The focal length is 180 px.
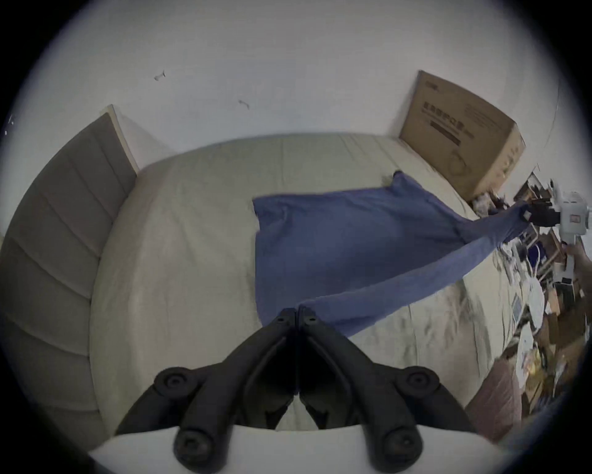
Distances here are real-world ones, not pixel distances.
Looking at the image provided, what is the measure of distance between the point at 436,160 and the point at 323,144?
627 mm

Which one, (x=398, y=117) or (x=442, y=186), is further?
(x=398, y=117)

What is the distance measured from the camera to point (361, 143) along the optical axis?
71.8 centimetres

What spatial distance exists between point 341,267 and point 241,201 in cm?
30.4

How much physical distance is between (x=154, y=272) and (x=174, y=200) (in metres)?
0.242

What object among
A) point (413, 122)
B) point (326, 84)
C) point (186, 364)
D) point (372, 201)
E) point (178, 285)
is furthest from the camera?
point (413, 122)

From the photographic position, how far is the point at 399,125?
0.809 m

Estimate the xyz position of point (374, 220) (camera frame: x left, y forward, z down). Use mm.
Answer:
(-204, 426, -44)

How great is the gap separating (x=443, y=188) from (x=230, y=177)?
0.872m

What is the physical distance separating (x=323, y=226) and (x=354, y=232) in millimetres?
74

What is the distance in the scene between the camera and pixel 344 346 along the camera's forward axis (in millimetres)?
67

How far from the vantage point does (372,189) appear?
1.649 feet

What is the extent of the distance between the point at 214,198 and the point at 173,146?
1.592 ft

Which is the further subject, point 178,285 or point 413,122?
point 413,122

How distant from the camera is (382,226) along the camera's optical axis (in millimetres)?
414

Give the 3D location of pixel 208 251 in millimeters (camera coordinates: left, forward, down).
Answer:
(195, 358, 31)

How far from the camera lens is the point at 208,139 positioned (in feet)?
2.145

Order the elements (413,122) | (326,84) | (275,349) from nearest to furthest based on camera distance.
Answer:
(275,349)
(326,84)
(413,122)

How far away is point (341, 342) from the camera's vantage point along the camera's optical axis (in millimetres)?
70

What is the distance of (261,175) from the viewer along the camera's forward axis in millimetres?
519

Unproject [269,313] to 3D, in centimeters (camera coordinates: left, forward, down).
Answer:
(4.7, 29.2, 13.5)

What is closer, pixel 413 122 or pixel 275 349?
pixel 275 349

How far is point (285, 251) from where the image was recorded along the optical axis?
0.366 metres
